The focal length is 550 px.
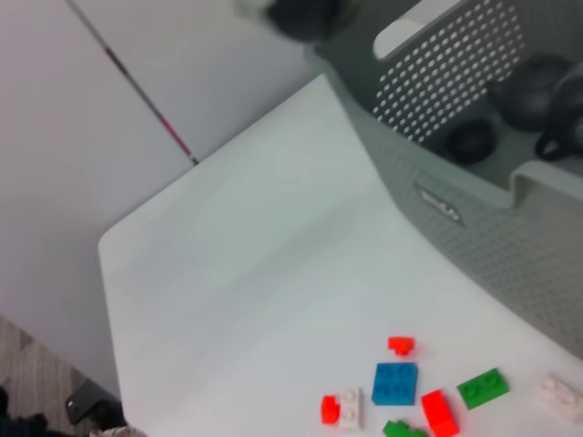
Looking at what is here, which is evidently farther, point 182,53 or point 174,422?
point 182,53

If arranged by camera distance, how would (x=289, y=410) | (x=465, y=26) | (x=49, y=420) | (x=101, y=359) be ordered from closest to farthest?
1. (x=289, y=410)
2. (x=465, y=26)
3. (x=101, y=359)
4. (x=49, y=420)

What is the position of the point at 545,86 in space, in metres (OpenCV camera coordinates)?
(0.230, -0.126, 0.518)

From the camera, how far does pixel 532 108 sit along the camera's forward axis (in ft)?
1.73

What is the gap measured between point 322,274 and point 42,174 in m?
0.47

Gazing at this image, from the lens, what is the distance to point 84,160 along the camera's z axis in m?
0.80

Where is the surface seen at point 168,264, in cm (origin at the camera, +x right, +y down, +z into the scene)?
(-16.3, 5.5, 70.1)

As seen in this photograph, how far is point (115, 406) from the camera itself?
1.63m

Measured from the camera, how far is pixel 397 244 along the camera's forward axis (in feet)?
1.73

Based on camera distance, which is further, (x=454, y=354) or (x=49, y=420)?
(x=49, y=420)

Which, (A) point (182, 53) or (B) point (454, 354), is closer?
(B) point (454, 354)

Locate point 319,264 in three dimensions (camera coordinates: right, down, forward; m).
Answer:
(0.022, 0.044, 0.562)

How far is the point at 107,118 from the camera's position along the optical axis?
2.551 ft

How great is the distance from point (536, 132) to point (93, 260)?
0.67 meters

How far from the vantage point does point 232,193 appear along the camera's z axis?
2.431 ft

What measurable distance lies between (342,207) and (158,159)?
1.168 feet

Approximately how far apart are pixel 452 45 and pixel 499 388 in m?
0.33

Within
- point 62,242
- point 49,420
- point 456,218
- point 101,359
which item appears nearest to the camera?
point 456,218

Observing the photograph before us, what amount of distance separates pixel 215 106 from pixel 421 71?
379mm

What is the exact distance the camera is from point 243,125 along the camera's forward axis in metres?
0.86

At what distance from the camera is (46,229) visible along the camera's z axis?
2.727ft

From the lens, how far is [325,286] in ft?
1.76

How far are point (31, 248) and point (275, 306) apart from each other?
1.563 feet
